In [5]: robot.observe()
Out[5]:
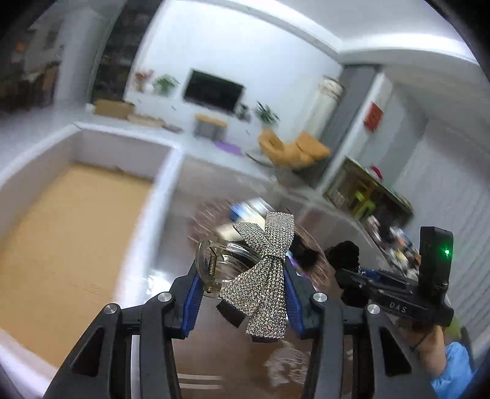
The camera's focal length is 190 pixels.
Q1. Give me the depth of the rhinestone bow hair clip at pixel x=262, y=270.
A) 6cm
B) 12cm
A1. B)

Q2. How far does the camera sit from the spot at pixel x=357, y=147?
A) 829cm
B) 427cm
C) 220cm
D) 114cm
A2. C)

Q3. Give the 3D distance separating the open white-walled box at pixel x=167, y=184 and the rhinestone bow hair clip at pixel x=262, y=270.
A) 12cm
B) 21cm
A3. B)

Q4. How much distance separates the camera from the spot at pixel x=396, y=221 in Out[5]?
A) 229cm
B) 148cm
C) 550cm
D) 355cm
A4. A)

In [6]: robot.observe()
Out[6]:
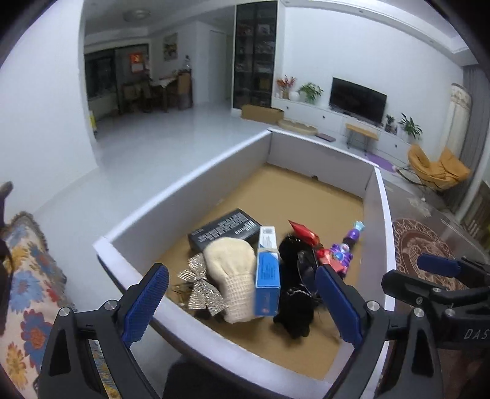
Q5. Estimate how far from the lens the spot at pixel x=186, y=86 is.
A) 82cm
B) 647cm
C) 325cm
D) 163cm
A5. C)

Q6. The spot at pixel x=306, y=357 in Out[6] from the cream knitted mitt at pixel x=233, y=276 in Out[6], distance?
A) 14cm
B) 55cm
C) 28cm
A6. A)

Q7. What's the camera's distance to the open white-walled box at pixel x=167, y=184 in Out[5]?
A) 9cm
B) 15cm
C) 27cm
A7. C)

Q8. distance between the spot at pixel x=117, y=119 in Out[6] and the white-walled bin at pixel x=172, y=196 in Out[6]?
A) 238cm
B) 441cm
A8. B)

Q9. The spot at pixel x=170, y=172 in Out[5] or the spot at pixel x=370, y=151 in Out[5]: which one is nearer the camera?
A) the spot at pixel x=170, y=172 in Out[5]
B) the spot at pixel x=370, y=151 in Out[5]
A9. A)

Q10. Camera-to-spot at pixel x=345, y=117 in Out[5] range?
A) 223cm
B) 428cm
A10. A)

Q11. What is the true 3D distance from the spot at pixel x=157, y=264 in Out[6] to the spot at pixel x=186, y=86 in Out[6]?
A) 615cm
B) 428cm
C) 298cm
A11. B)

